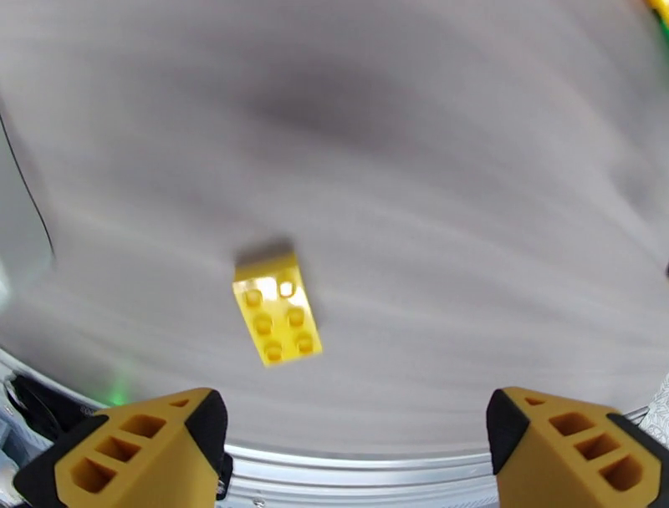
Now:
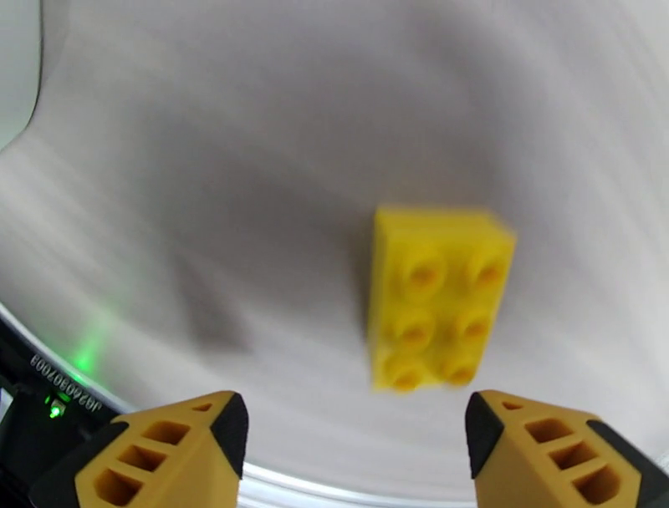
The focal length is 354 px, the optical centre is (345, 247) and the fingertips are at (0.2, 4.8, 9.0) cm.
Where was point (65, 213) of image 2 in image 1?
[83, 309]
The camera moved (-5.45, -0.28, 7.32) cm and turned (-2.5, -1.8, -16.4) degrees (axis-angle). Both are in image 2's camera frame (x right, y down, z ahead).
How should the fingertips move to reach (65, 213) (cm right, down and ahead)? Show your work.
Same point in image 1: (83, 309)
Lens distortion: too large to triangulate
Depth ~ 8.3 cm
Right of the camera ~ -8.9 cm
Down from the camera ~ -1.1 cm
Offset = (right, down, depth) - fingertips = (-8.9, -1.1, 8.3) - (0.2, 4.8, 9.0) = (-9.1, -5.9, -0.7) cm
Is that point where the fingertips would close? no
